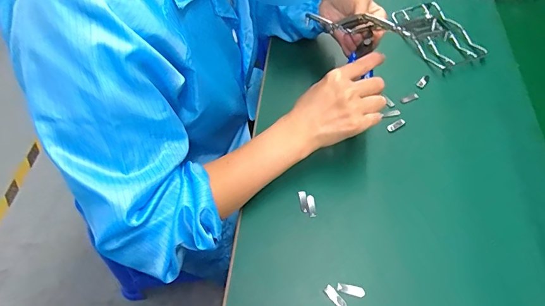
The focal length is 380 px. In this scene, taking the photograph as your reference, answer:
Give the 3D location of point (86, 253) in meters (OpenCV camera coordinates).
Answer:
(-0.596, 0.324, 1.221)

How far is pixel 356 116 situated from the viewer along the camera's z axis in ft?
1.36

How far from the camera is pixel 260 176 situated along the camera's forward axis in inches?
16.97

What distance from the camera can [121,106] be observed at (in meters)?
0.34

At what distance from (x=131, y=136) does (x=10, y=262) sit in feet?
3.75

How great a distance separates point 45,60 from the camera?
0.33 m

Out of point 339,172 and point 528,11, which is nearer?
point 339,172

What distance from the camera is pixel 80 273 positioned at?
3.954 ft

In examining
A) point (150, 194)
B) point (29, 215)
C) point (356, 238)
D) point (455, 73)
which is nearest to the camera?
point (150, 194)

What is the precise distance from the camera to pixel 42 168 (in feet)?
4.59

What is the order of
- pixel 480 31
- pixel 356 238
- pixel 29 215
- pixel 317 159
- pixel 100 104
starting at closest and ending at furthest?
1. pixel 100 104
2. pixel 356 238
3. pixel 317 159
4. pixel 480 31
5. pixel 29 215

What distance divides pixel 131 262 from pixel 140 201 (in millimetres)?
89

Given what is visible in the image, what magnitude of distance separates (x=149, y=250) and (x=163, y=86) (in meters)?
0.17

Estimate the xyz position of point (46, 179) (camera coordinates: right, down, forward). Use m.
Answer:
(-0.799, 0.095, 1.345)

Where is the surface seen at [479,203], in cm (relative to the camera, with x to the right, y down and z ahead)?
(25.5, 6.3, 46.8)

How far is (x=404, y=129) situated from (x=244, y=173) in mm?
246

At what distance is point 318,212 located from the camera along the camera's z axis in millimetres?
459

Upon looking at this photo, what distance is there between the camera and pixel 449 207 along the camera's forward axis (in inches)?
18.36

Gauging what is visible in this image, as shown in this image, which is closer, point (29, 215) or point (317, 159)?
point (317, 159)

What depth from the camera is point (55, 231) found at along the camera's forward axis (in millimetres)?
1233

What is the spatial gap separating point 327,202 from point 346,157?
0.239 ft

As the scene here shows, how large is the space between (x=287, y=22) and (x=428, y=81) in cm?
23.0

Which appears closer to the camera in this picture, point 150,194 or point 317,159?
point 150,194
